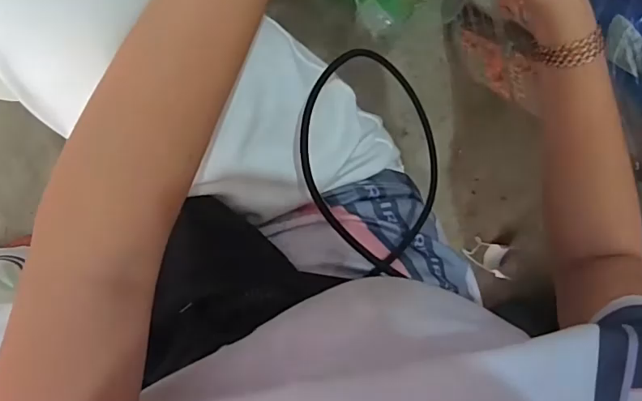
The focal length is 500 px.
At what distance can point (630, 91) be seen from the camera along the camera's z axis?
0.397 m

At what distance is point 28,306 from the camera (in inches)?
7.10

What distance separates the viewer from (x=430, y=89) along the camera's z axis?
0.794 metres

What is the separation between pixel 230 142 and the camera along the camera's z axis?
320 mm

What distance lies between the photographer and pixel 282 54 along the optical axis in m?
0.342

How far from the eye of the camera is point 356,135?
371 mm

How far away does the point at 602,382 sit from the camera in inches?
6.00

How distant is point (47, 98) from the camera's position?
28.7cm

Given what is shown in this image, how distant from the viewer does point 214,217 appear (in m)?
0.350
